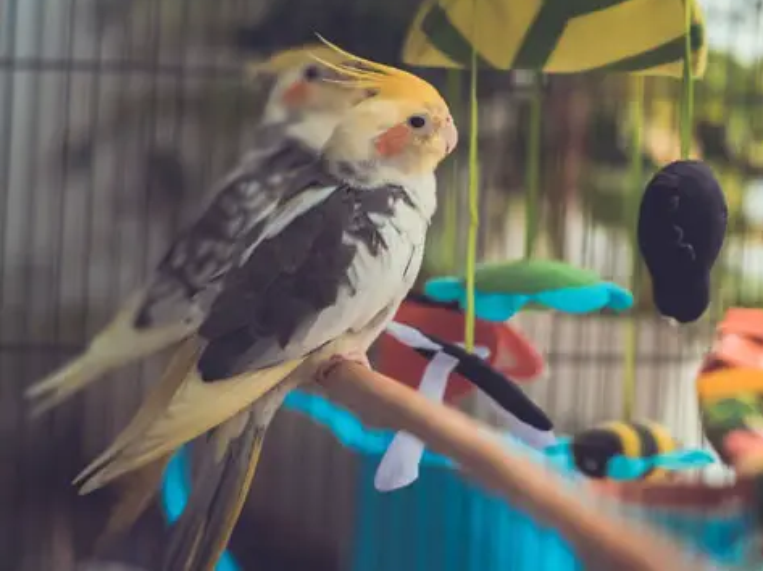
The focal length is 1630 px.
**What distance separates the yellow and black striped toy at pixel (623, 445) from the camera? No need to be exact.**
Depth: 94 centimetres.

